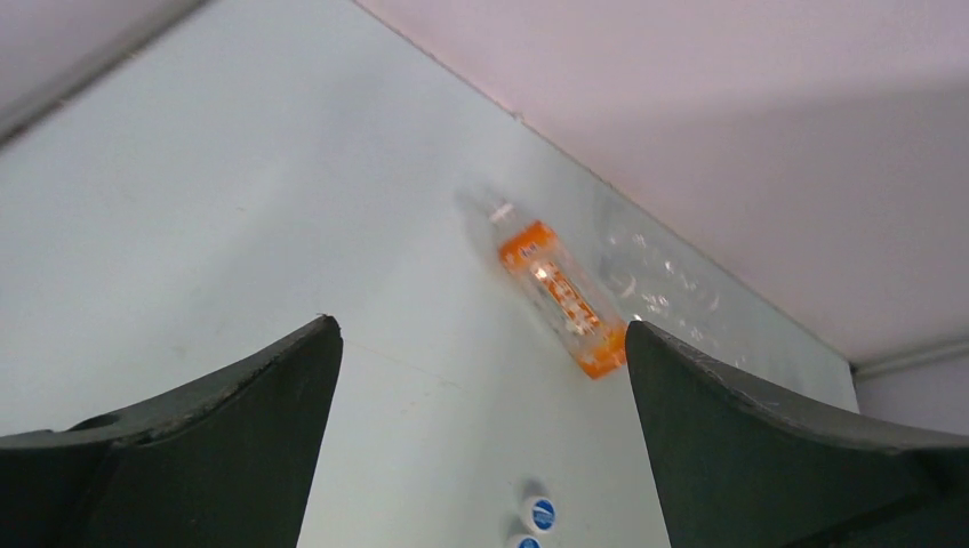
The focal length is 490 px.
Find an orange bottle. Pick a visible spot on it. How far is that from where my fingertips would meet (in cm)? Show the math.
Where the fingertips would meet: at (479, 333), depth ~ 14.9 cm
Orange bottle: at (583, 319), depth ~ 49.7 cm
Forward = object depth - fingertip depth = 49.7 - 14.9 = 34.8 cm
Right of the fingertips ~ 9.9 cm
Down from the fingertips ~ 2.7 cm
Total distance = sqrt(forward**2 + right**2 + down**2) = sqrt(34.8**2 + 9.9**2 + 2.7**2) = 36.3 cm
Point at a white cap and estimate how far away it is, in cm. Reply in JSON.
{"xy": [539, 516], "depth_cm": 41.8}
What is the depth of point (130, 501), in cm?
6.4
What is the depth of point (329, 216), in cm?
45.5
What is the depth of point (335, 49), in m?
0.552
